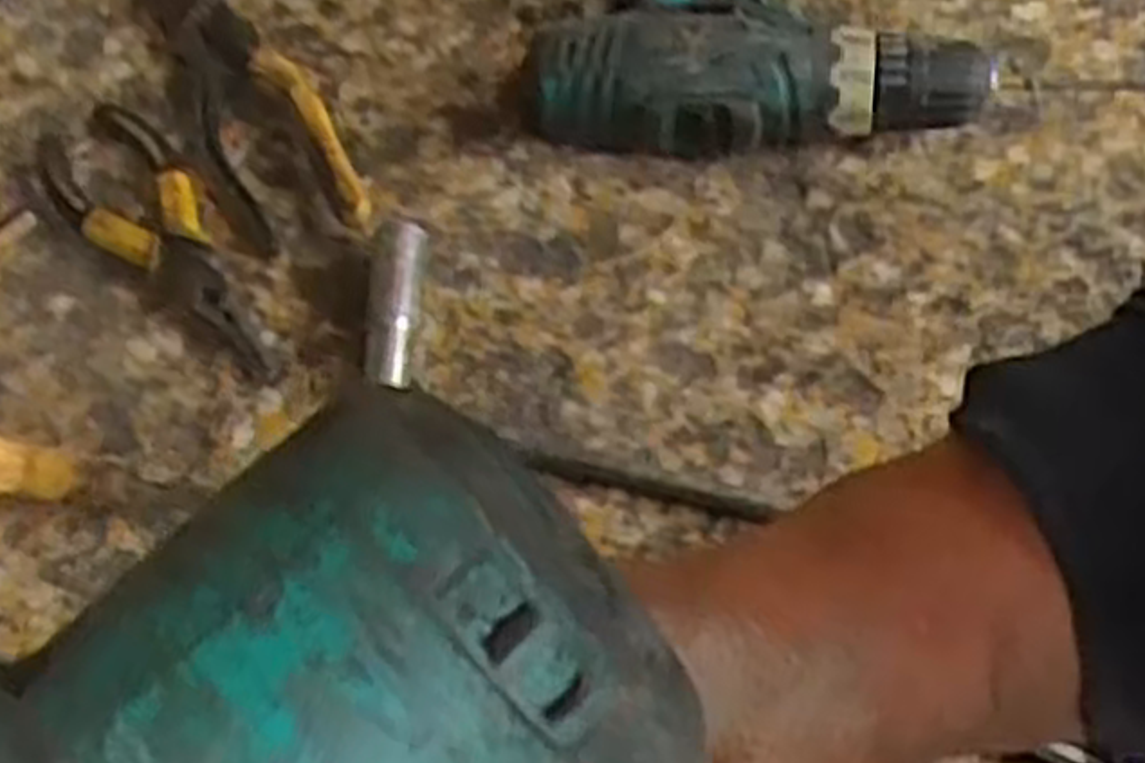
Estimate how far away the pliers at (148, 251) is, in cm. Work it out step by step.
Edges: (49, 132), (276, 381)
Physical span across the line of sight ≈ 13.9 cm
Span in the image = √((276 - 49)² + (381 - 132)²) = 337 px
Focal length ≈ 1420 px
Depth = focal length · physical span / span in the image = 1420 · 13.9 / 337 = 58.6 cm
